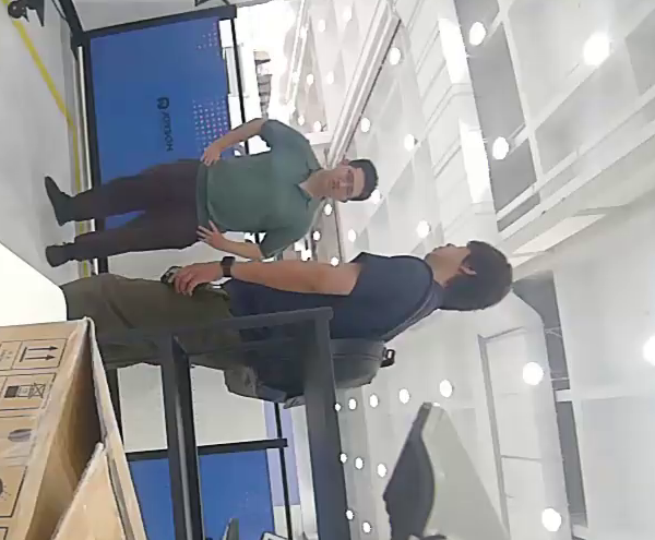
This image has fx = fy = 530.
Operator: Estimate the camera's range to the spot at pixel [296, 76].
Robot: 5.73 meters
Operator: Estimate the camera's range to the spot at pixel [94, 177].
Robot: 3.27 meters
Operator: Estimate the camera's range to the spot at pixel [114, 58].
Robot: 3.52 meters
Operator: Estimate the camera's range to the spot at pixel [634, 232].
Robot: 5.41 meters
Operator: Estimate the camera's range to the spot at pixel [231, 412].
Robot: 2.99 meters
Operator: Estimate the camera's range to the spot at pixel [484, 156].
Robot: 5.82 meters
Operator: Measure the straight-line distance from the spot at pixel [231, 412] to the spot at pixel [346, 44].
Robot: 4.05 meters
